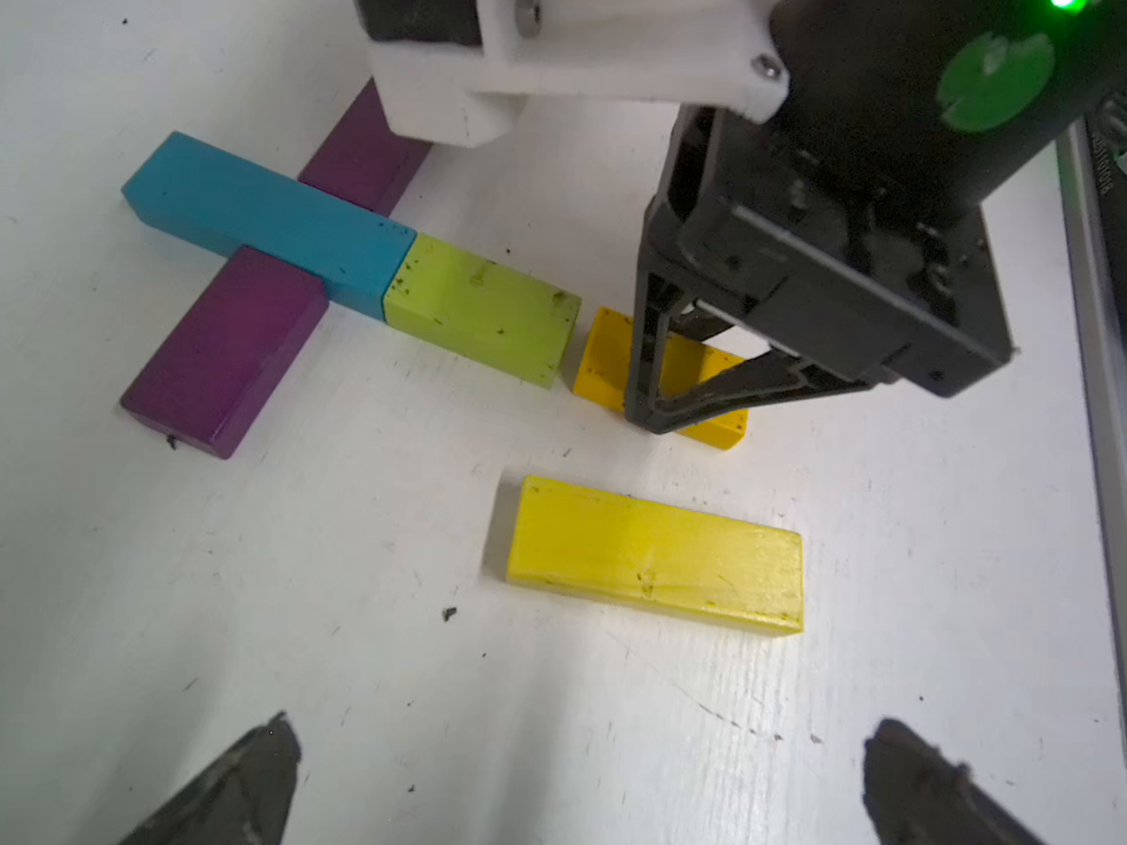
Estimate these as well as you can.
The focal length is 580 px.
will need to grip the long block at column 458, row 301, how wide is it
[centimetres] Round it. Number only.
3
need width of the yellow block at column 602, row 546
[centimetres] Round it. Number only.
3
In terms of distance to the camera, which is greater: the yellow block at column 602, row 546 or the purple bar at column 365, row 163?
purple bar
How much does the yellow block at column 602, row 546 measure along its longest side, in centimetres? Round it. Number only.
9
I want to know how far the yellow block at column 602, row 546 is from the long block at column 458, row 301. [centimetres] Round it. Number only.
9
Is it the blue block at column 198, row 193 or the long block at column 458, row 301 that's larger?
blue block
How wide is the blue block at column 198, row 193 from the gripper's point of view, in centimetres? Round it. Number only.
3
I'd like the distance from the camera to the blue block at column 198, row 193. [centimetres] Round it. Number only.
19
